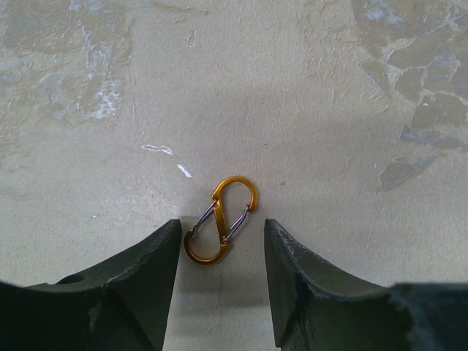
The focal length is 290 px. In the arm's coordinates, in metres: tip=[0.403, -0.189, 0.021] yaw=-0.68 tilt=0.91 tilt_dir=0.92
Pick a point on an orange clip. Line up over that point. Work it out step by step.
Orange clip: pixel (219, 230)
Where the gripper would land: (222, 225)
Error right in the image ≈ -0.001 m
Error up in the image ≈ -0.003 m
Image right, in the arm's axes = (cos(yaw), sin(yaw)) = (cos(-0.68), sin(-0.68)) = (0.778, -0.629)
Image up, in the arm's axes = (-sin(yaw), cos(yaw)) = (0.629, 0.778)
Move = error right × image right + error up × image up = -0.001 × (0.778, -0.629) + (-0.003) × (0.629, 0.778) = (-0.003, -0.002) m
New position = tip + move = (0.403, -0.189) + (-0.003, -0.002) = (0.400, -0.191) m
Distance to move = √((-0.003)² + (-0.002)²) = 0.004 m
Lined up already (within 0.02 m)? 0.004 < 0.02, so yes
